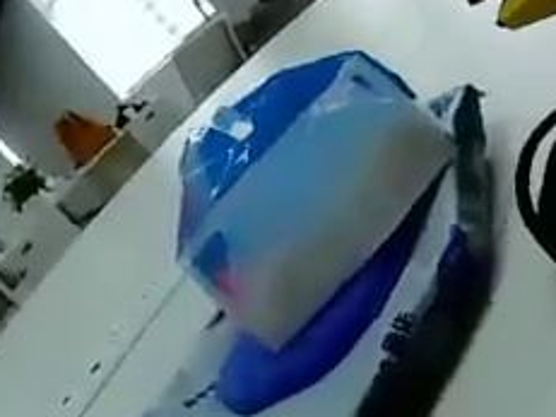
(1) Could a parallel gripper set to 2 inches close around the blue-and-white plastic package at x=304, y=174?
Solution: nope
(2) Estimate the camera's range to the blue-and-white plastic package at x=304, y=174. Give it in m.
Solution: approximately 0.167 meters
